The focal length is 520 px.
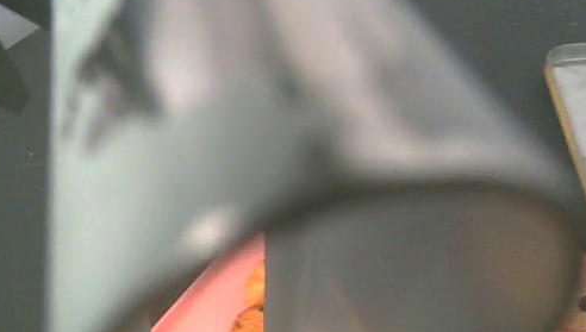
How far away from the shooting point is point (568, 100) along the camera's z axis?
0.398 metres

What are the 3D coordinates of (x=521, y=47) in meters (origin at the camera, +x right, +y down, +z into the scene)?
(0.183, -0.097, 0.447)

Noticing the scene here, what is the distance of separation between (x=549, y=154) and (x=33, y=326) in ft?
1.210

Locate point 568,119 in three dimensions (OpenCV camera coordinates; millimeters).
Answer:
(189, -33, 387)

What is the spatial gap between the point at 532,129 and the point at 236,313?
0.810ft

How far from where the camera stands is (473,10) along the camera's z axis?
0.482m

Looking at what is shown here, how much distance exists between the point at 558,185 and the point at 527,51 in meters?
0.133

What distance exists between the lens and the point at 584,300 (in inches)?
11.95

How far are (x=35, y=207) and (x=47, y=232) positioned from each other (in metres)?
0.030

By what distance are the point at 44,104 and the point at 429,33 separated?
356 millimetres

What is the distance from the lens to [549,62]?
0.419 meters

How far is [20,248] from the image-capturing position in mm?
362

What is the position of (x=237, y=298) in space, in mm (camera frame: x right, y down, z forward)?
(-36, 83, 325)

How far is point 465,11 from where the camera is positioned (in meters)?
0.483

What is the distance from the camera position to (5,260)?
357 mm

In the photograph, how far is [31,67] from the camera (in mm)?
497

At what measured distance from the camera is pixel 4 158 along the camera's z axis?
0.421 m
